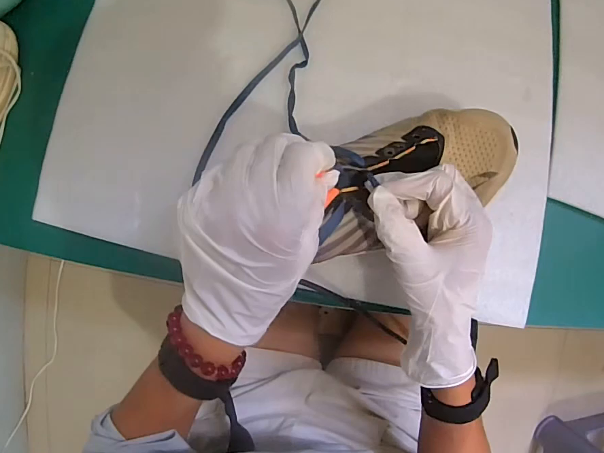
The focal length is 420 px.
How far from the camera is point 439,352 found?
273 millimetres

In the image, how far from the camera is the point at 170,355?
0.282m

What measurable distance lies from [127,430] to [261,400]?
214 mm

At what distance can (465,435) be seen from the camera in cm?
30.0

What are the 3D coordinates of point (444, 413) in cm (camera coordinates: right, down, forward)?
(11.4, 14.9, 29.7)

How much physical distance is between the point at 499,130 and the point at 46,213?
43.4cm

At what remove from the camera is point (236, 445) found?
394 mm

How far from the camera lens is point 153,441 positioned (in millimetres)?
292

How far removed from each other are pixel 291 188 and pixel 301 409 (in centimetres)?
34.7

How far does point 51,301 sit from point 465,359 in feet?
3.908

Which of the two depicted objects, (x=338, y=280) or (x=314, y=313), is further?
(x=314, y=313)

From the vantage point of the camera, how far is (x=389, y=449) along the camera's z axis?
0.432 metres

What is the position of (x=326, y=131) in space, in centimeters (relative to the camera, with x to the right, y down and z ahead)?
(2.2, -8.4, 36.7)

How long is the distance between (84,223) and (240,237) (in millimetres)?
231

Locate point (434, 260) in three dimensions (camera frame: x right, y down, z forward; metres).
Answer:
(0.085, 0.022, 0.260)

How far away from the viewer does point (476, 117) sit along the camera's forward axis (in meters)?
0.301

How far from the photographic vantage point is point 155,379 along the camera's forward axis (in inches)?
11.99

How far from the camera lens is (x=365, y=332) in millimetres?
566

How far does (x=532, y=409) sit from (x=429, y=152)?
1.114 m
